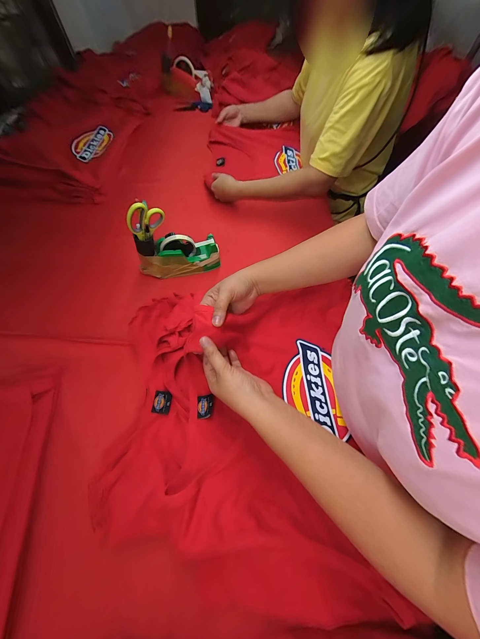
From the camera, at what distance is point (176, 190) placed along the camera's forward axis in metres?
0.77

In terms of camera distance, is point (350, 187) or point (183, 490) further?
point (350, 187)

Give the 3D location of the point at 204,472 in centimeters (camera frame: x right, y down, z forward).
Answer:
(-5.4, 23.3, 36.2)

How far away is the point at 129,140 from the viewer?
2.919 feet

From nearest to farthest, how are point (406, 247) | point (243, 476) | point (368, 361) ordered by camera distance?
point (406, 247) → point (368, 361) → point (243, 476)

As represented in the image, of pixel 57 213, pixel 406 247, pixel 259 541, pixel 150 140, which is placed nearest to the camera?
pixel 406 247

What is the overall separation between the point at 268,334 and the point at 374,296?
274 mm

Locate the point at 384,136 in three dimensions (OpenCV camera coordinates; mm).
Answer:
(381, -482, 629)

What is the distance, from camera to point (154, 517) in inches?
13.71

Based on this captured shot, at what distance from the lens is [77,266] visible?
688 millimetres

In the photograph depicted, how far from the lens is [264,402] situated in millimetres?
324

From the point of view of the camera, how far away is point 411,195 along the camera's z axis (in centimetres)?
23.3

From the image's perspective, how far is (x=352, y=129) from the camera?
1.837ft

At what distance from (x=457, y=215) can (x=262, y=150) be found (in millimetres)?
925

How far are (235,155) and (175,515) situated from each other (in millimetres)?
1029

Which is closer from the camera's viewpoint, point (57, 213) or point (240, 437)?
point (240, 437)

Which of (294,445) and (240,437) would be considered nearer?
(294,445)

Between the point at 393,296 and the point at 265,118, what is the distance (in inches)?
42.88

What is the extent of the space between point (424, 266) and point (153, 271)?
21.28 inches

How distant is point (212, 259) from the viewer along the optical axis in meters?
0.60

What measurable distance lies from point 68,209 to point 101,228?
12.6cm

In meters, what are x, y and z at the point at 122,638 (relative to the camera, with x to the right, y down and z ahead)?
(-0.151, 0.412, 0.308)

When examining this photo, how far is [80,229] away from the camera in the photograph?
698mm
